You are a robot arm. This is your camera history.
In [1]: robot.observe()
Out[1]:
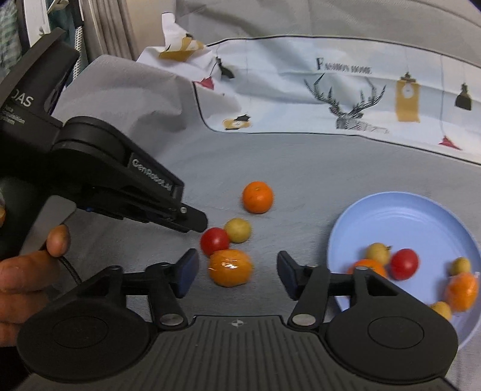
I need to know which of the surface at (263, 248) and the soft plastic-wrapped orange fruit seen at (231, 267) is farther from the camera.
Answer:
The surface at (263, 248)
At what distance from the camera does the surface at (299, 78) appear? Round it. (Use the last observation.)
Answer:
Approximately 17 in
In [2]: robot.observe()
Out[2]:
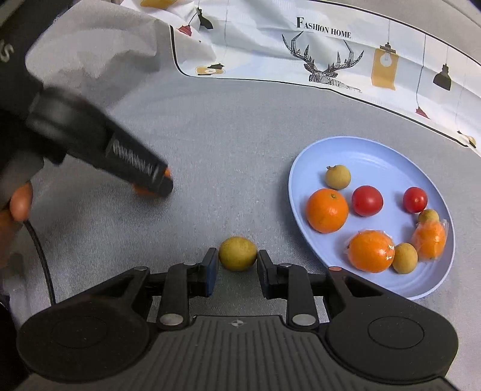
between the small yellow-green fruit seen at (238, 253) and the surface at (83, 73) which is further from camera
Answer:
The surface at (83, 73)
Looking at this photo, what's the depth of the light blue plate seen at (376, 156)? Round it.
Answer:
Approximately 10 in
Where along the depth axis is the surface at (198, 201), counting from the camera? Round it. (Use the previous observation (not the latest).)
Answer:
Approximately 12 in
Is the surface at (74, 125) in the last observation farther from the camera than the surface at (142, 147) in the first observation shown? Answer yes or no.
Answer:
No
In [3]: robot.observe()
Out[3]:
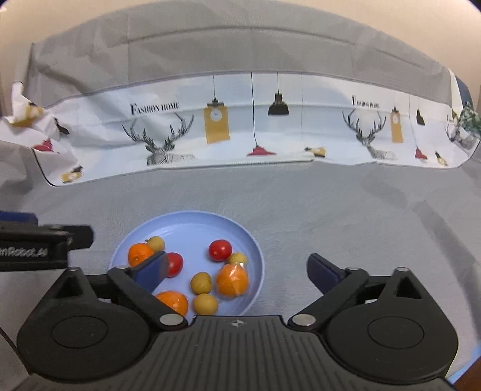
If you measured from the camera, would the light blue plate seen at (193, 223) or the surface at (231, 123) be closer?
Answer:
The light blue plate seen at (193, 223)
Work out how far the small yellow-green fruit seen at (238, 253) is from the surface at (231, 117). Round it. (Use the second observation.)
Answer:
Approximately 9 in
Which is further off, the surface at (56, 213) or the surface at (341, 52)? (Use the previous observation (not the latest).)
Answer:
The surface at (341, 52)
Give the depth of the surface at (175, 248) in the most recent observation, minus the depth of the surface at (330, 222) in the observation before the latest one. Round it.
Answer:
5 in
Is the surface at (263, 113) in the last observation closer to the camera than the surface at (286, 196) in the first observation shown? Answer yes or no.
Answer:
No
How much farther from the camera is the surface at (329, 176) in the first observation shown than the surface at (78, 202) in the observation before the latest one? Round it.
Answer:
3 in
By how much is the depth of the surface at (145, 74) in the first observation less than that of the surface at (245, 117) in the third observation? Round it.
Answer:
10 in
